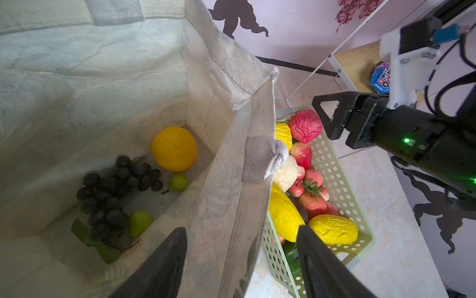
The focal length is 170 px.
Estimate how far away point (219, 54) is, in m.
0.147
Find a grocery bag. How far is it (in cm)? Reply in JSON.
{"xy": [113, 70], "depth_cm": 17.4}
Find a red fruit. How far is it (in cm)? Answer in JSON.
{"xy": [301, 151], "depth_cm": 38.4}
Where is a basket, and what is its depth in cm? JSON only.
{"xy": [349, 252], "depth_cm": 31.1}
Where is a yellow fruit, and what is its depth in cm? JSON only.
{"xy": [174, 145], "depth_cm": 26.3}
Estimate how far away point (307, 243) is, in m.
0.081
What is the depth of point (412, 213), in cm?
52.1
